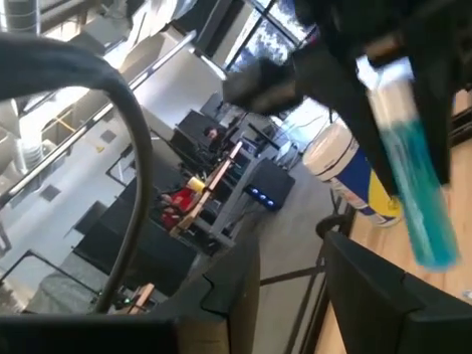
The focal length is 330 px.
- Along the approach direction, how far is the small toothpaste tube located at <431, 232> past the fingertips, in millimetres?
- about 35 millimetres
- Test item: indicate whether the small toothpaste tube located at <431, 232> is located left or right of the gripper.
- right
